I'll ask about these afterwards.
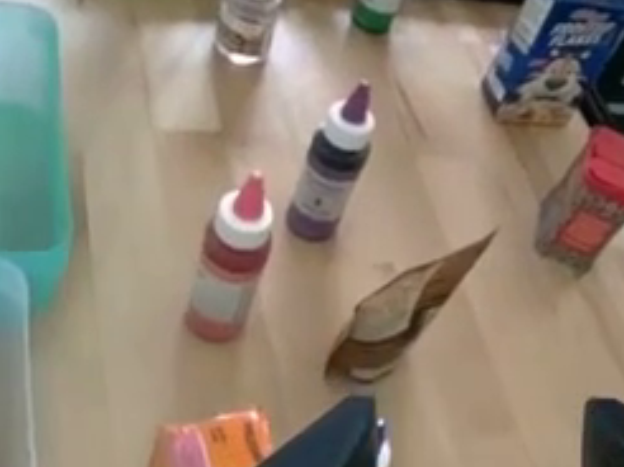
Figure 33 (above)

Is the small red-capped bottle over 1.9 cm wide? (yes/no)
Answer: yes
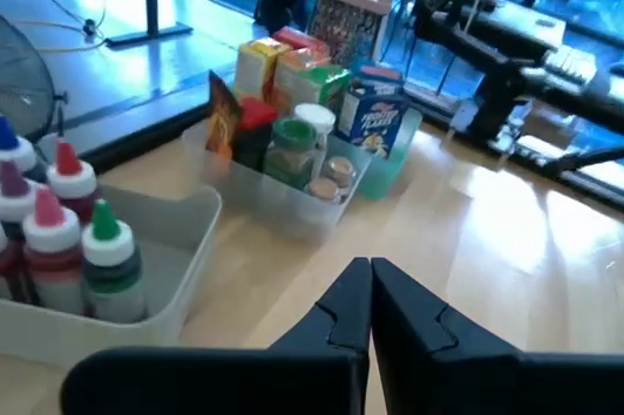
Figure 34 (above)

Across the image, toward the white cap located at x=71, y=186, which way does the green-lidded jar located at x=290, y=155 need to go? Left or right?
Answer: left
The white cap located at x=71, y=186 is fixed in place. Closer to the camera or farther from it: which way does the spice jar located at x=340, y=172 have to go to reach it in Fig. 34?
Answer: closer
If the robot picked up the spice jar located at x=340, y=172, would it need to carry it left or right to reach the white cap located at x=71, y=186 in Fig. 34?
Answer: left
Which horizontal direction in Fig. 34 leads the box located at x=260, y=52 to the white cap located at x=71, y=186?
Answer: left
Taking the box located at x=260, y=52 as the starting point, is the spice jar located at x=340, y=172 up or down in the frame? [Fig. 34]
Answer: down
